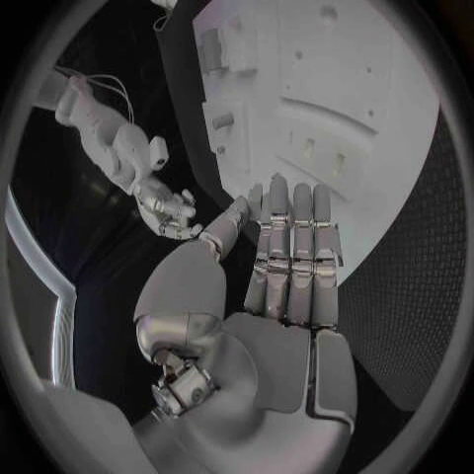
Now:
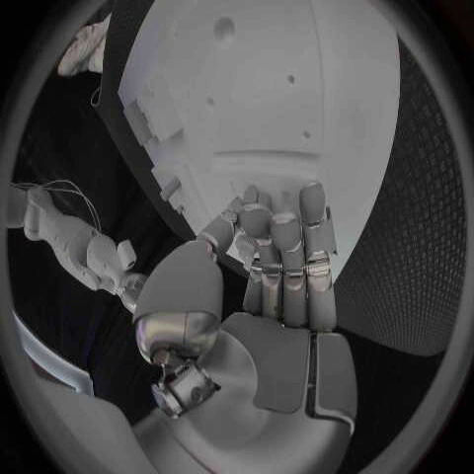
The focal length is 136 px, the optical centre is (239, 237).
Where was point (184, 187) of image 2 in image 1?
[235, 125]
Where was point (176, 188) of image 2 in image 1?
[227, 124]
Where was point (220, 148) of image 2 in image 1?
[292, 96]
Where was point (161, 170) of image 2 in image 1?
[216, 104]
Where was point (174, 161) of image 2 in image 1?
[233, 98]
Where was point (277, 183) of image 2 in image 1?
[337, 143]
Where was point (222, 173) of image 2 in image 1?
[286, 119]
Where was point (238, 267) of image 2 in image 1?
[256, 233]
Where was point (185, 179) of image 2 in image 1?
[239, 118]
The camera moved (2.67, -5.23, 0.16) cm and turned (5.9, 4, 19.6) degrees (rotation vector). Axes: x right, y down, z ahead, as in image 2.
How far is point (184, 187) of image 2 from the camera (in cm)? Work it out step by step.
Match in image 1: (235, 125)
Lens distortion: too large to triangulate
Depth ≈ 21.5 cm
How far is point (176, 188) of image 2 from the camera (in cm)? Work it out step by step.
Match in image 1: (227, 124)
Lens distortion: too large to triangulate
Depth ≈ 20.5 cm
